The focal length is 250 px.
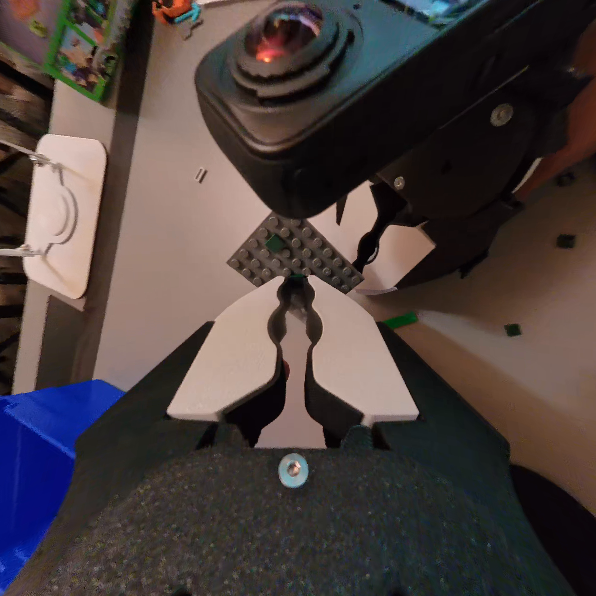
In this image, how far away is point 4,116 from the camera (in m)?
1.04

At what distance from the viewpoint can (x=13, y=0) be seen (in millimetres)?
247

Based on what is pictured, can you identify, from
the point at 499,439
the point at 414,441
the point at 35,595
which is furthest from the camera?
the point at 499,439

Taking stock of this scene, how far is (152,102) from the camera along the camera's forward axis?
1.006 feet

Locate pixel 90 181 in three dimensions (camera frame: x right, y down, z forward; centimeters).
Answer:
(-28.9, -16.2, 34.8)

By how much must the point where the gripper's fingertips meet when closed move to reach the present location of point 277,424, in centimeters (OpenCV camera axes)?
(-2.0, 14.0, 11.5)

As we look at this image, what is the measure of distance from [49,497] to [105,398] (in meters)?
0.17

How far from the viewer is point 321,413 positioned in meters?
0.07

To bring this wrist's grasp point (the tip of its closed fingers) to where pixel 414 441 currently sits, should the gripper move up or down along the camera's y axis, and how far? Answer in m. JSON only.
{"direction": "down", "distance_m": 0.043}

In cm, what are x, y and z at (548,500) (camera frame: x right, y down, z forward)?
(17.0, 13.7, 16.9)

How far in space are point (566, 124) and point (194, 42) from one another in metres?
0.37

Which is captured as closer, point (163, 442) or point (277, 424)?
point (163, 442)

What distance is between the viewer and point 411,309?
20.9 cm

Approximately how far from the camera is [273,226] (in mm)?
131

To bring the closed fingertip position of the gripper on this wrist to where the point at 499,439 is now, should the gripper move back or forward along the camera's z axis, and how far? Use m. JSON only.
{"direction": "forward", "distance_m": 0.038}

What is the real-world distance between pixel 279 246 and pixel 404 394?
3.64 inches

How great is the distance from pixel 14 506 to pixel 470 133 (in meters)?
0.55

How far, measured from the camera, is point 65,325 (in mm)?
387

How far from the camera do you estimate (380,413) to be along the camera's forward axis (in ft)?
0.21

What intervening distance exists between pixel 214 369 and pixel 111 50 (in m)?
0.46

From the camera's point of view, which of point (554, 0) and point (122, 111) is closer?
point (554, 0)

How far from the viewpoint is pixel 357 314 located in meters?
0.10

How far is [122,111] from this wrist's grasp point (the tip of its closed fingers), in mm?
375

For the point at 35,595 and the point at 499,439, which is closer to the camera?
the point at 35,595

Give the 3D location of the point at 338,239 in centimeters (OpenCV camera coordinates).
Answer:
(3.7, -5.3, 22.7)

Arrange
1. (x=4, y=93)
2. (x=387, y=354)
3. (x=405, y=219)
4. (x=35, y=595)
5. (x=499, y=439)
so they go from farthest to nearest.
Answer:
1. (x=4, y=93)
2. (x=499, y=439)
3. (x=405, y=219)
4. (x=387, y=354)
5. (x=35, y=595)

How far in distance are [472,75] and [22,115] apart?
9.062 ft
